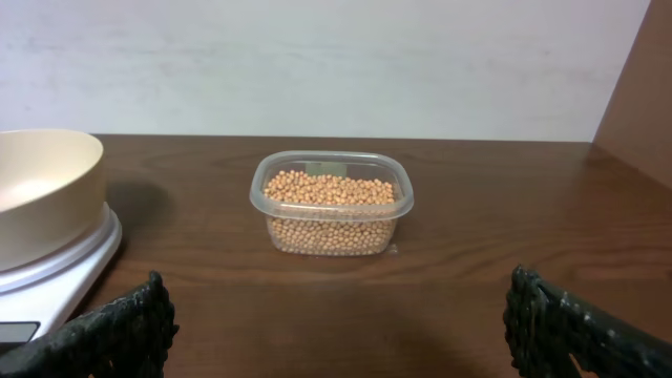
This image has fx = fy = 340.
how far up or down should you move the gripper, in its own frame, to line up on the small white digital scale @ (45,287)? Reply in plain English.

It's 4.6 inches down in the gripper's frame.

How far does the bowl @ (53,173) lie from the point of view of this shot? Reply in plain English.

Estimated at 13.7 inches.

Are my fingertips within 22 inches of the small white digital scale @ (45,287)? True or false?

True.

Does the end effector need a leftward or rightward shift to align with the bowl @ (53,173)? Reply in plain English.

The answer is left.

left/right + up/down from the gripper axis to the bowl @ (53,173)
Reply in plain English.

Move 11.4 inches left and 2.4 inches down.

